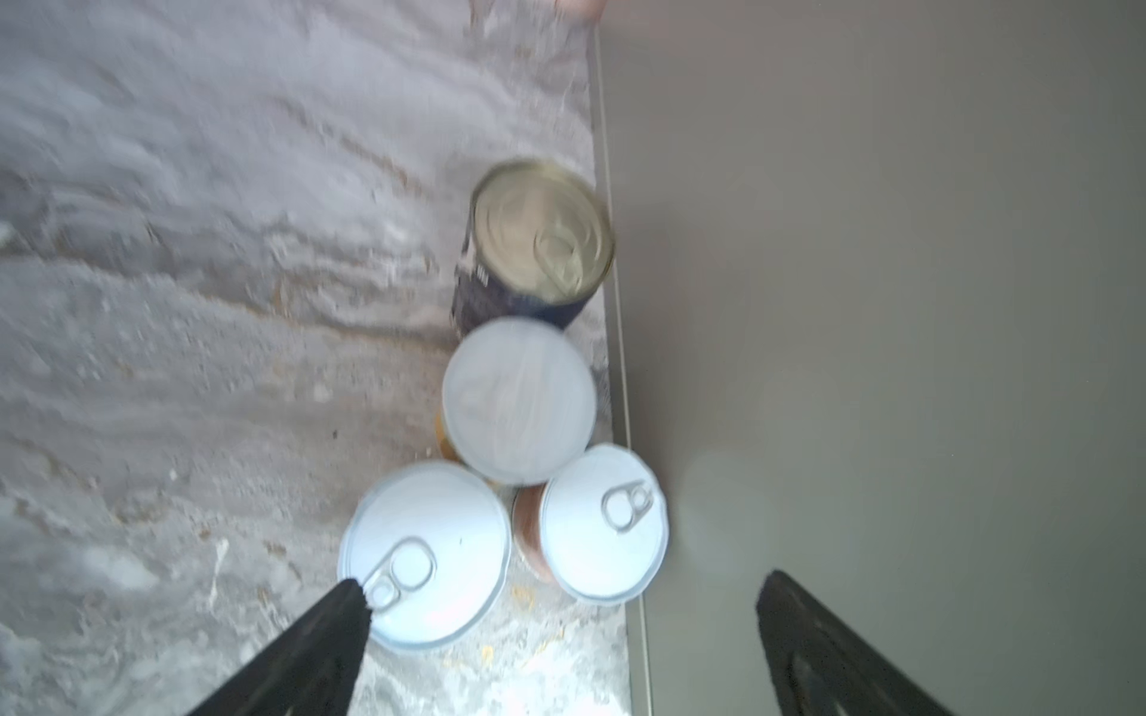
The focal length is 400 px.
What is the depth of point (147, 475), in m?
0.206
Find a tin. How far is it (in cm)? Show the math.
Position in the image: (539, 244)
Opposite edges: (523, 316), (555, 164)
Span in the image = sqrt((555 - 523)^2 + (316 - 164)^2) = 155 px
Real span ≈ 7.6 cm
Distance from the camera = focal length * real span / span in the image = 400 * 7.6 / 155 = 19.6 cm
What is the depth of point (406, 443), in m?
0.249
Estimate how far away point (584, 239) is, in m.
0.203
